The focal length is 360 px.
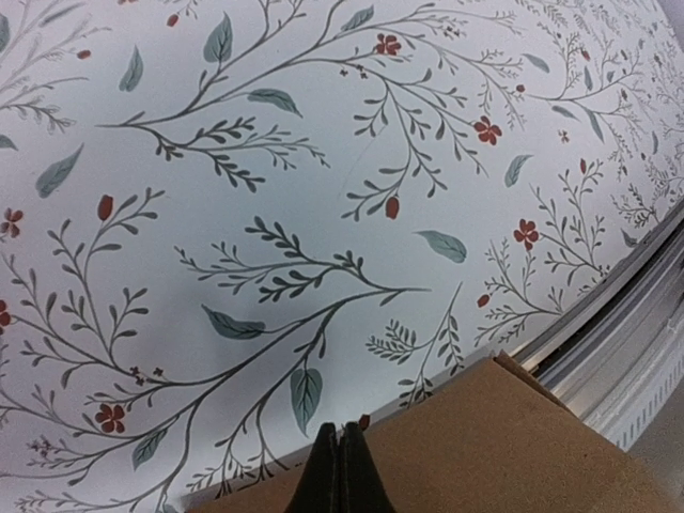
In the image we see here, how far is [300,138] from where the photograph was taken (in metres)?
0.161

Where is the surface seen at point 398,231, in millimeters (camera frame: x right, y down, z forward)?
(28, -9, 171)

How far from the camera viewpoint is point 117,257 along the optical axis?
13.9 centimetres

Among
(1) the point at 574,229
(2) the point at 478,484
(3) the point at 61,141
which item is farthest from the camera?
(1) the point at 574,229

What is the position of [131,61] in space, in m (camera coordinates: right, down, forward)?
(-0.101, -0.093, 0.142)

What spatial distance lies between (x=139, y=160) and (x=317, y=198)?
83 millimetres

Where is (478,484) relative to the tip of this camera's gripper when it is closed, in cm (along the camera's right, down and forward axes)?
(5.3, 3.6, 1.9)

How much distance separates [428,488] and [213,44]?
21.9cm

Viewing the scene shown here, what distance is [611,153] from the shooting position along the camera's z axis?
0.722 ft

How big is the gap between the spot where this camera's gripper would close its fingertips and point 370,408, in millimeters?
76

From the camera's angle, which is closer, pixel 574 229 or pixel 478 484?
pixel 478 484

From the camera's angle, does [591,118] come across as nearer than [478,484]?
No

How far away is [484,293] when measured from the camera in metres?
0.182

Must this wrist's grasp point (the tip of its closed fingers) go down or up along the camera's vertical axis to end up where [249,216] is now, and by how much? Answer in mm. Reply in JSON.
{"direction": "up", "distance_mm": 68}

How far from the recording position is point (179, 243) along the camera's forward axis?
0.479 ft

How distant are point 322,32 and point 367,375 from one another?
173mm

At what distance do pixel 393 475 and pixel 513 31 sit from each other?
10.72 inches

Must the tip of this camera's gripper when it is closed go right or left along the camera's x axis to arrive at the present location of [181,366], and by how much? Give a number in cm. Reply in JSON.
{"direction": "left", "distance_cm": 6.9}

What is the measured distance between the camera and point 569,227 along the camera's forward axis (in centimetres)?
20.1

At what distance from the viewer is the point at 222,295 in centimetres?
15.0

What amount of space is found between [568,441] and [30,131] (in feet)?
0.910

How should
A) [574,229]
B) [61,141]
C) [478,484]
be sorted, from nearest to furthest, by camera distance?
[478,484] → [61,141] → [574,229]

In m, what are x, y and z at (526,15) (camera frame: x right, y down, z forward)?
(0.139, -0.174, 0.206)

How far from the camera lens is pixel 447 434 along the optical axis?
0.141 metres

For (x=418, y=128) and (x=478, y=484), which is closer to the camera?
(x=478, y=484)

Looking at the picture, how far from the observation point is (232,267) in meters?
0.152

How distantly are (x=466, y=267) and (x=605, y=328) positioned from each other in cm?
13.9
